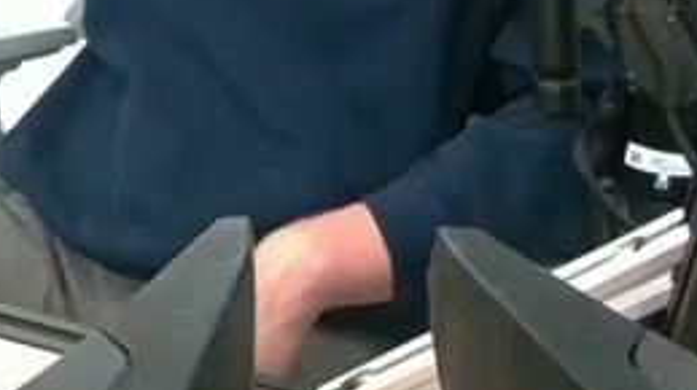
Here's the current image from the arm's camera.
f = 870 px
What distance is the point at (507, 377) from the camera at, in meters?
0.083 meters
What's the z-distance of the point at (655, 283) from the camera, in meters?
0.314 meters
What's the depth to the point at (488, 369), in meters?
0.087 meters
